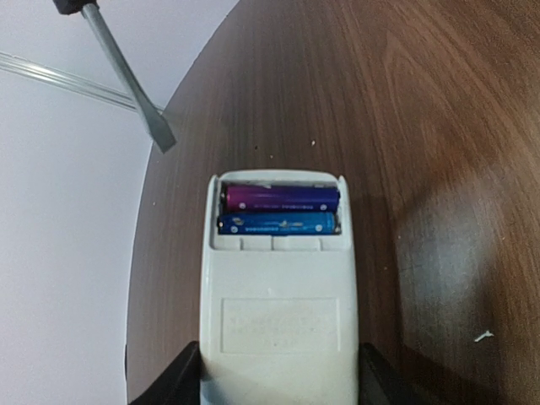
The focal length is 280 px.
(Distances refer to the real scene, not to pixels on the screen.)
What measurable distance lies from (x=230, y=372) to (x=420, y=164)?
10.7 centimetres

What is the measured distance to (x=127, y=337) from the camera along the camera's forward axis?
1.600ft

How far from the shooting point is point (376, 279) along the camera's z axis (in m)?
0.113

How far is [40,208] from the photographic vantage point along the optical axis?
0.489 meters

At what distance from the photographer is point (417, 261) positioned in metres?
0.100

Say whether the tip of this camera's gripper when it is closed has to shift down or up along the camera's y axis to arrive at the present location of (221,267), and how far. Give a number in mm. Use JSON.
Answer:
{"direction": "up", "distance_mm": 34}

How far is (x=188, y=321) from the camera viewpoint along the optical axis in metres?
0.252

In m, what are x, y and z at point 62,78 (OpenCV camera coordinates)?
(-0.611, -0.377, 0.589)

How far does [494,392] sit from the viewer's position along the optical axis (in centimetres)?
6.1

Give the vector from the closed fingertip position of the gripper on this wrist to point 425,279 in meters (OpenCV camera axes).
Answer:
(0.055, -0.027, 0.002)

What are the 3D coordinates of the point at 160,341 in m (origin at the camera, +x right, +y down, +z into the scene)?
(-0.146, 0.164, 0.311)

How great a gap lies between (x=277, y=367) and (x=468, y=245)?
77 millimetres

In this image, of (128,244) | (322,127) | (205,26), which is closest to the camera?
(322,127)

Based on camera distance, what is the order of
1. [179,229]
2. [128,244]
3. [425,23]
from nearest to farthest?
[425,23] < [179,229] < [128,244]

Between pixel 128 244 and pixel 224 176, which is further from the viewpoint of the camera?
pixel 128 244

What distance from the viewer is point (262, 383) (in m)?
0.077

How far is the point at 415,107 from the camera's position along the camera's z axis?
114mm

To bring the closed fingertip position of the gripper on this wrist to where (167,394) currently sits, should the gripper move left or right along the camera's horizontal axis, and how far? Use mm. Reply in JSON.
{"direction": "left", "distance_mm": 30}

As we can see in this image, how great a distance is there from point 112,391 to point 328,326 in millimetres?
625

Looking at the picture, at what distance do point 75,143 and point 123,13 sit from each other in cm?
34.2

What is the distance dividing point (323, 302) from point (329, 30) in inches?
7.57

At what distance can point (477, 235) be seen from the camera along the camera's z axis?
83 mm

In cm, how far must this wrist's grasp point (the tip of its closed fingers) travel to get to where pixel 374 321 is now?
4.3

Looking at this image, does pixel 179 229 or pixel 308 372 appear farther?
pixel 179 229

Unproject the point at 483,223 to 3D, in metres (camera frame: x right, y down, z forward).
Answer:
(0.073, 0.004, 0.082)

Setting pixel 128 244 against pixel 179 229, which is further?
pixel 128 244

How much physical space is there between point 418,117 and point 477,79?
0.033 m
